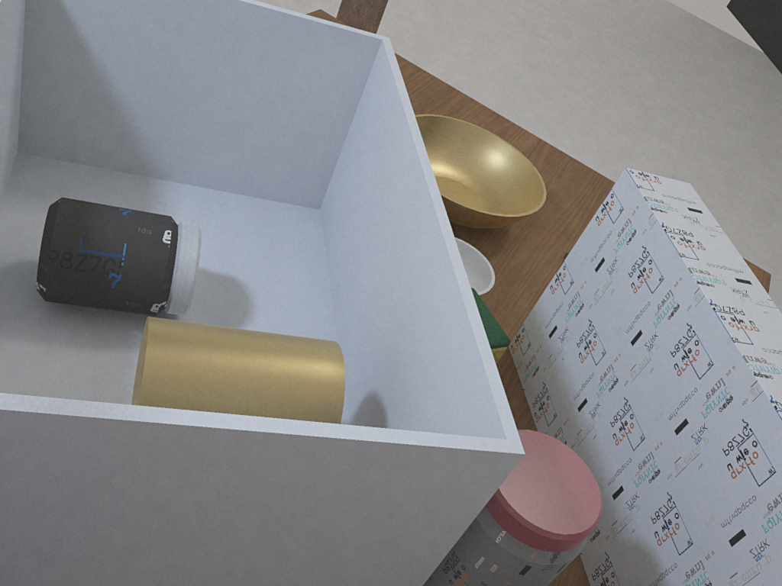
Query: What distance separates the bowl at (479, 174) from the camera? Roughly is fine.
Result: About 82 cm.
Query: Compute the depth of the jar at (117, 259) in camera coordinates. Roughly is fine.
Result: About 48 cm.
Query: How far is the spot at pixel (266, 387) from where the picture was taken? Roughly is fine.
Result: About 40 cm.
Query: the spot at pixel (31, 222) further than 24 cm from cam
Result: Yes.
Query: In this picture, how far from the camera is the spot at pixel (117, 504)? Roughly is fine.
Result: About 31 cm.
Query: Work out whether the spot at pixel (21, 450) or the spot at pixel (222, 278) is the more distant one.
Result: The spot at pixel (222, 278).
Query: Give the depth of the spot at pixel (470, 410) relative to the camera. Roughly is fine.
Result: About 37 cm.
Query: distance from camera to the spot at pixel (488, 558)? Roughly is fine.
Result: About 38 cm.
